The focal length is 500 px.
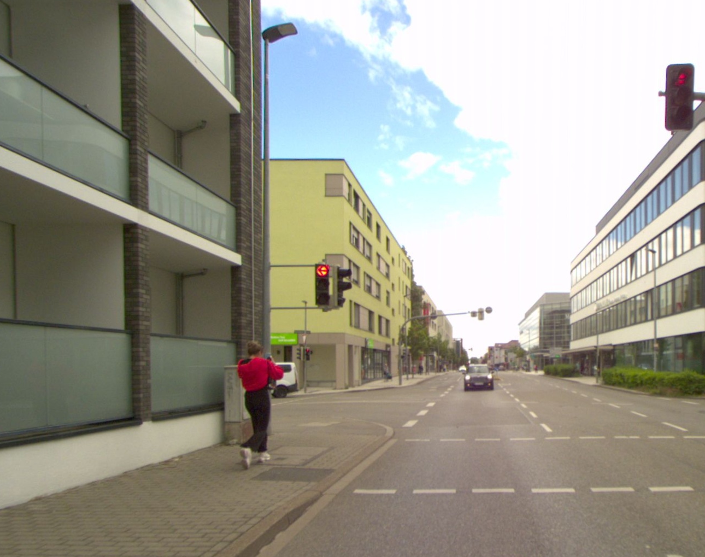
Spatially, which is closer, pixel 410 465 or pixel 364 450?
pixel 410 465

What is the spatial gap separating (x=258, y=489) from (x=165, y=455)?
2.03 m

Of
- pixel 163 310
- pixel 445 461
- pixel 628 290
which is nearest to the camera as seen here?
pixel 445 461

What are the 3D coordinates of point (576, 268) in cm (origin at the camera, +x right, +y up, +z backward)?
(2976, 180, -6254)

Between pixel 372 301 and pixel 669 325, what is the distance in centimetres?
2457

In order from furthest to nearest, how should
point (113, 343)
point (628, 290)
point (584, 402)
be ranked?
point (628, 290), point (584, 402), point (113, 343)

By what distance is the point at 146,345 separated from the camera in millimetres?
7870

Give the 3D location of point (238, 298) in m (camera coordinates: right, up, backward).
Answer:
(-2.01, -0.45, -10.37)

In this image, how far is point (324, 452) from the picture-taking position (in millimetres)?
8881

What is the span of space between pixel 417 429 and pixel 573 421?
15.6ft

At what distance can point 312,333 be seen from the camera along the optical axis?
1347 inches

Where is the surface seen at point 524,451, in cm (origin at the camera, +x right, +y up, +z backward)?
(330, -329, -880)

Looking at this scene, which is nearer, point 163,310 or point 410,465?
point 410,465

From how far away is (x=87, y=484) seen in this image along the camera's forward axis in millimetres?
6488

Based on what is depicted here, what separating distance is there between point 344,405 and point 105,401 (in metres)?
14.8

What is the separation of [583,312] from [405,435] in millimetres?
52638

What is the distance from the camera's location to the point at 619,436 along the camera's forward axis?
32.9 feet

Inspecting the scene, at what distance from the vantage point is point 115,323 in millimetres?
7626

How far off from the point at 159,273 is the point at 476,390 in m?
21.5

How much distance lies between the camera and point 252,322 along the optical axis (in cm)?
1074

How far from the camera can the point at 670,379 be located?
23.1 metres

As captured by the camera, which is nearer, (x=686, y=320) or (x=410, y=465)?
(x=410, y=465)

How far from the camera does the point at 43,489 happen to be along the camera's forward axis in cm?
595
